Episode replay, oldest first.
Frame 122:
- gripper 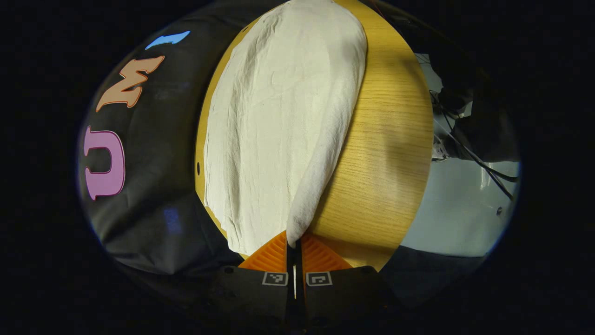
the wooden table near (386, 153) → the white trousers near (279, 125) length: 103 mm
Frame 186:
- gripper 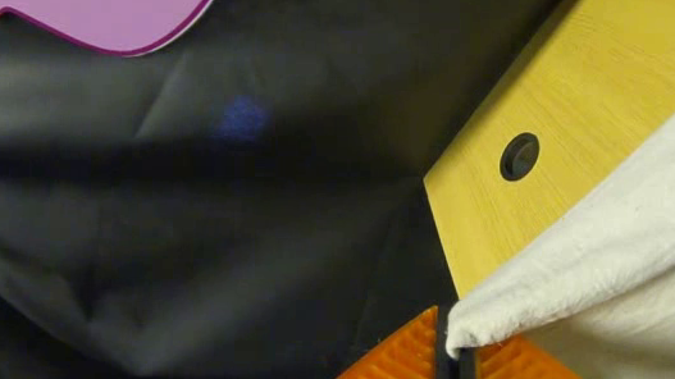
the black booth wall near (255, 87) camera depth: 433 mm
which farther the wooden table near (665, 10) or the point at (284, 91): the point at (284, 91)
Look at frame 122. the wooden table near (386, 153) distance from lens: 81 mm
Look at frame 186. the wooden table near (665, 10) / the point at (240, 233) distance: 552 mm
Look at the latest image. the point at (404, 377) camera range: 95 mm
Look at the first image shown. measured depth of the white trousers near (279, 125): 142 mm
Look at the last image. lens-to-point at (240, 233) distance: 528 mm
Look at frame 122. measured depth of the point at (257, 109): 168 mm
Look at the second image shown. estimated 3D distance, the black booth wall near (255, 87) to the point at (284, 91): 34 mm
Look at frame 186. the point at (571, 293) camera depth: 102 mm
